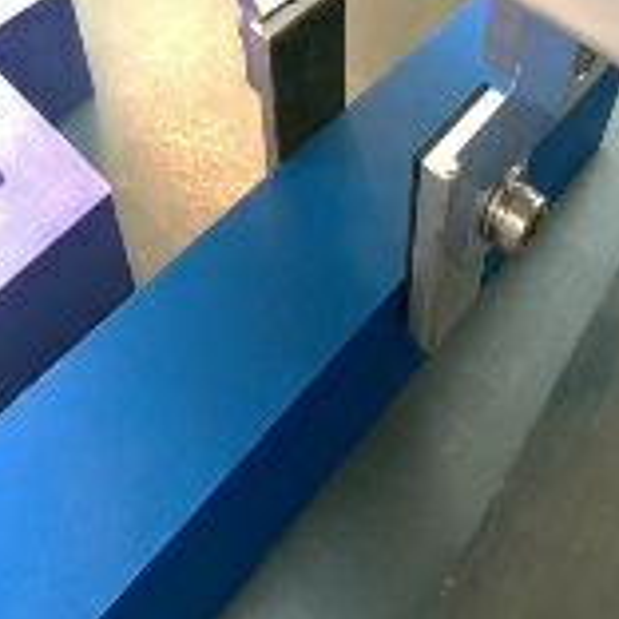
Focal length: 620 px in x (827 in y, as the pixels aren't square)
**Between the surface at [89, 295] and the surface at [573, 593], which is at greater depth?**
The surface at [89, 295].

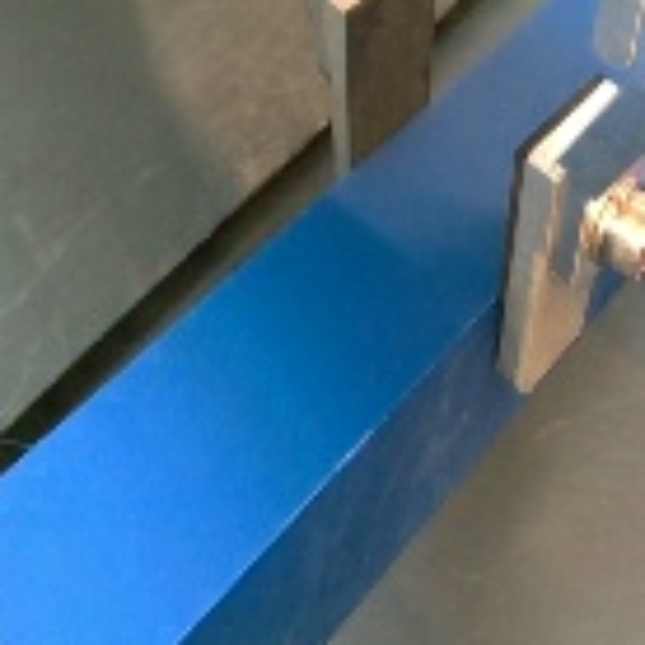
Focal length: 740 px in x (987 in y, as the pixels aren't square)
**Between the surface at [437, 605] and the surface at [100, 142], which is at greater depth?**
The surface at [100, 142].

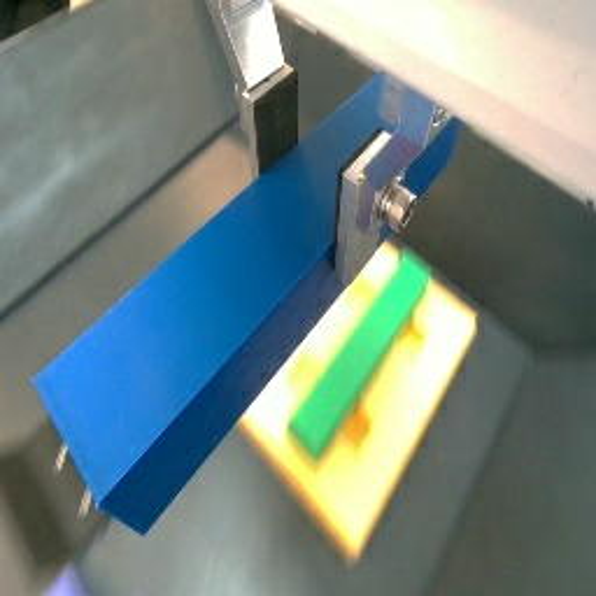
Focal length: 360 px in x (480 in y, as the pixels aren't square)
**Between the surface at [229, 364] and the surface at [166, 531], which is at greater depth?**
The surface at [166, 531].

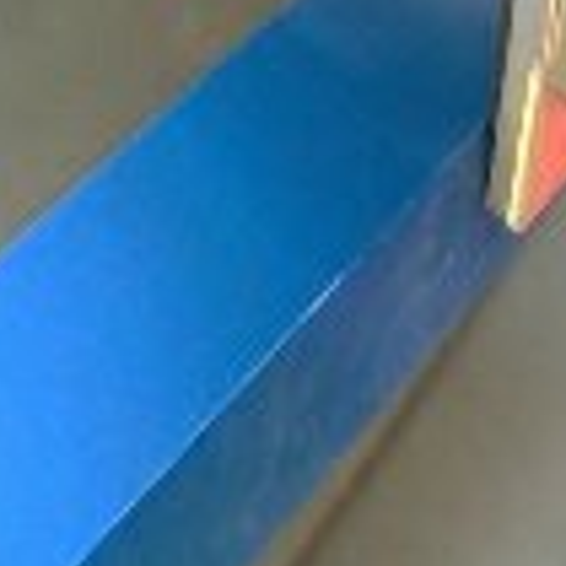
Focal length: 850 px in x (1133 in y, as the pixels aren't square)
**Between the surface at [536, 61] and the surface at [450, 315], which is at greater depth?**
The surface at [450, 315].

